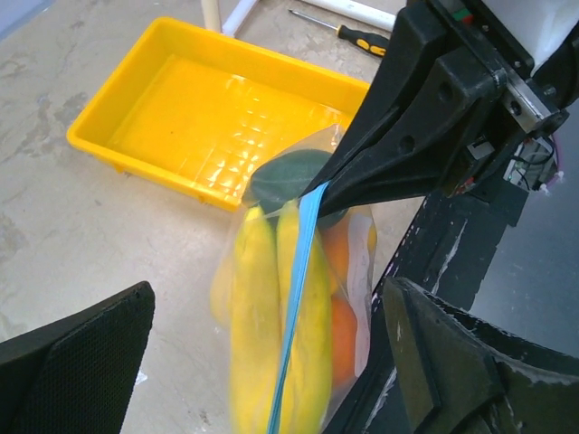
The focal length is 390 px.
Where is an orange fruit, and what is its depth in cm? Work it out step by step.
Pixel: (344, 318)
Opposite edges: (344, 298), (344, 383)
Size in pixels = 383 - 298 = 85 px
Real size ≈ 5.9 cm
Depth = focal length · real size / size in pixels = 390 · 5.9 / 85 = 27.1 cm
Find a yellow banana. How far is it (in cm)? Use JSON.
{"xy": [309, 374], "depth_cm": 24.0}
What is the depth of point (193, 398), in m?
0.431
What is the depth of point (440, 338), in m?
0.095
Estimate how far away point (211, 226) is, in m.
0.513
